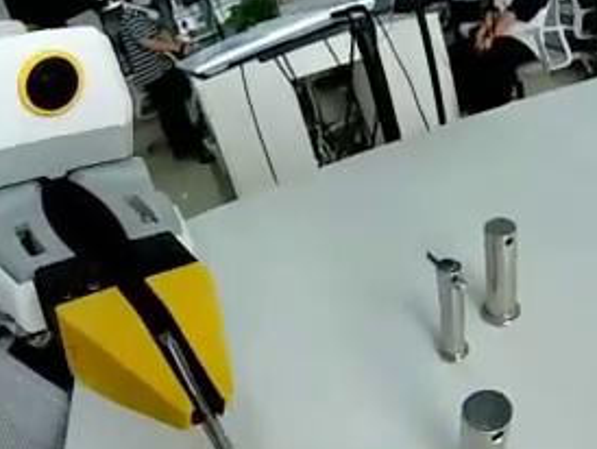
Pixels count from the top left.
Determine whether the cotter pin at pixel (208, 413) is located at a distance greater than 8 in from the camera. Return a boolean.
false
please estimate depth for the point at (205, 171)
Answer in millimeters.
About 3262 mm from the camera.
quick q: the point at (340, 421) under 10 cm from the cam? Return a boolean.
false
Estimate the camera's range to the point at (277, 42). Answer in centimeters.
Close to 55.2 cm.
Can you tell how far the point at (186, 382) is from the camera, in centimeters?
It's about 10.8 cm away.
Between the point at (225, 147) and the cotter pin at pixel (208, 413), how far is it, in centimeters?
About 208.5 cm apart.
